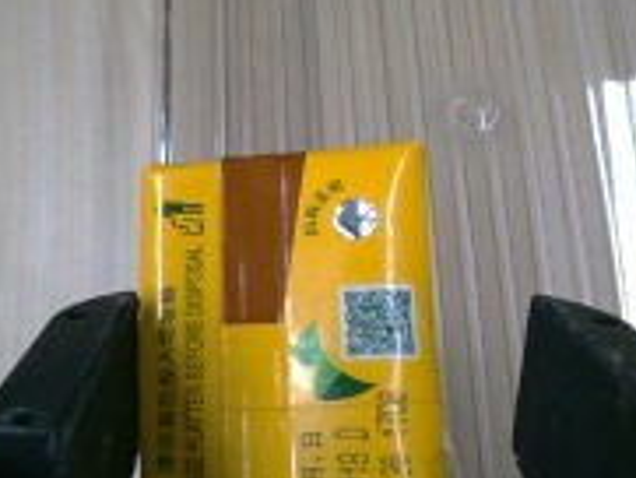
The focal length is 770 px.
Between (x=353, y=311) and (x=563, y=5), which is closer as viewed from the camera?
(x=353, y=311)

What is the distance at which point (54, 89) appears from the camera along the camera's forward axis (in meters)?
0.24

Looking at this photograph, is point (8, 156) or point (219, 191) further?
point (8, 156)

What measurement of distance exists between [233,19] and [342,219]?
0.16 m

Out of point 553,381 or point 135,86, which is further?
point 135,86

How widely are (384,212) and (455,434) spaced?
0.12 m

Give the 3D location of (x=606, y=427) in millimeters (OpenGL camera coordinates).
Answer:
(30, -20, -82)

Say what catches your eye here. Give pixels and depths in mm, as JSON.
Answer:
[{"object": "yellow rectangular drink carton", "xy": [296, 398], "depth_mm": 96}]

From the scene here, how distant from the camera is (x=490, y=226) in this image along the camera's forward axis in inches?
8.77

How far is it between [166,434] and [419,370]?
3.3 centimetres

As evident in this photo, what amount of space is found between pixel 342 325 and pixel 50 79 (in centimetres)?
18.1

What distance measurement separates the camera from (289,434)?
9.4 cm

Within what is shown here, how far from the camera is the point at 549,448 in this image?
3.66 inches

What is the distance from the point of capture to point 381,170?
0.348 feet

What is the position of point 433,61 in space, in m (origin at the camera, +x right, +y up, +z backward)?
(0.035, 0.054, -0.241)

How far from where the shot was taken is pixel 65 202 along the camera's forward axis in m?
0.23

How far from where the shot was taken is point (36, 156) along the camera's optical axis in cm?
23.4

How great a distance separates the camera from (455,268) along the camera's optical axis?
0.22 meters
